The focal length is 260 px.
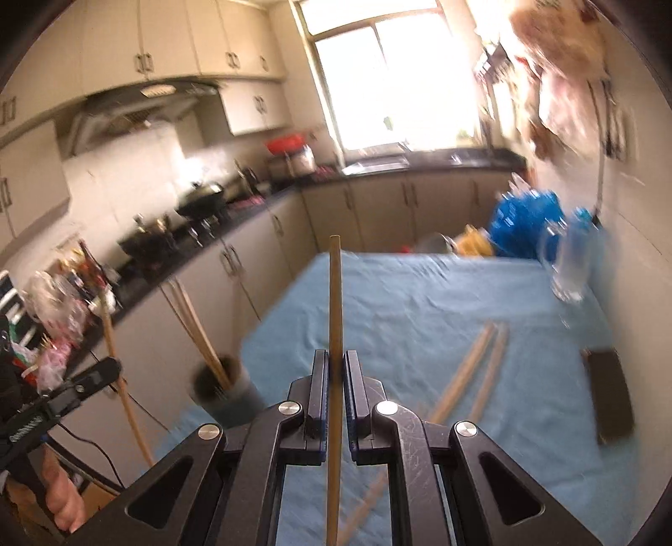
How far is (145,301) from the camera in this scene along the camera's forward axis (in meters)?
0.78

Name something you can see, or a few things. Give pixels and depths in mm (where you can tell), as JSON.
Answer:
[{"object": "table", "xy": [420, 318], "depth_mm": 428}, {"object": "dark cup", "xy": [229, 397], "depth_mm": 258}, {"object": "black phone", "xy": [611, 398]}]

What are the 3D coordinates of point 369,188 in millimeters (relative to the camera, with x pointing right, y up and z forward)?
(227, 606, 1452)

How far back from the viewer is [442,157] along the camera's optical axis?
1.30 m

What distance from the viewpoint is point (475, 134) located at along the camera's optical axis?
139.5 cm

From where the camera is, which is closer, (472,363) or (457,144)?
(472,363)

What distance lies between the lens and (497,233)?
2.243 ft

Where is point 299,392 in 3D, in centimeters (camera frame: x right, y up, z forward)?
(-1.2, -3.9, 9.1)

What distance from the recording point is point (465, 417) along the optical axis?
260mm

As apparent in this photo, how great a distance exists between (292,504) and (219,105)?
188.1 centimetres

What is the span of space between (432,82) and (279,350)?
202.1cm

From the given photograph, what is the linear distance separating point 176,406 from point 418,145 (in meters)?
2.23

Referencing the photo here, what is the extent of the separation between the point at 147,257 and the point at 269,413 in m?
1.28

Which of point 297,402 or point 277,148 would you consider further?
point 277,148

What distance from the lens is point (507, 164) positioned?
1.04 meters

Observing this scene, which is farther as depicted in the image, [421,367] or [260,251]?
[260,251]

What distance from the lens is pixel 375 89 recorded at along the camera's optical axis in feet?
5.03

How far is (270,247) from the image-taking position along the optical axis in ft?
4.67
